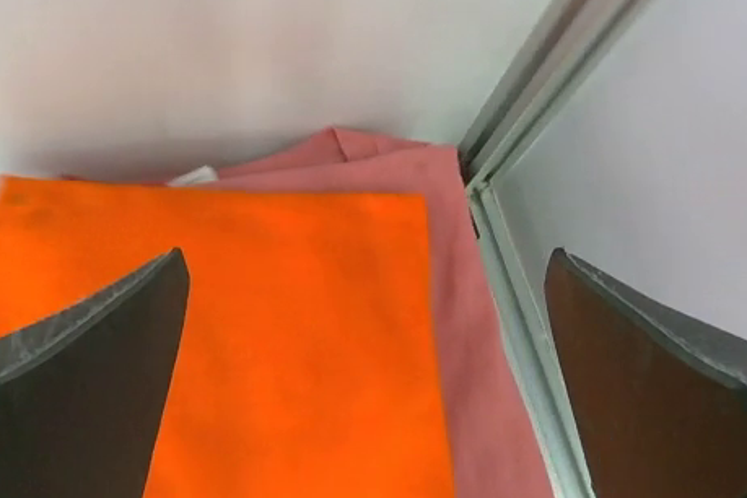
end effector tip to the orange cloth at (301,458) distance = 17.5 cm
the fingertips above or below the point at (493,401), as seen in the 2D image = above
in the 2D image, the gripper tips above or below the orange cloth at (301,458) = above
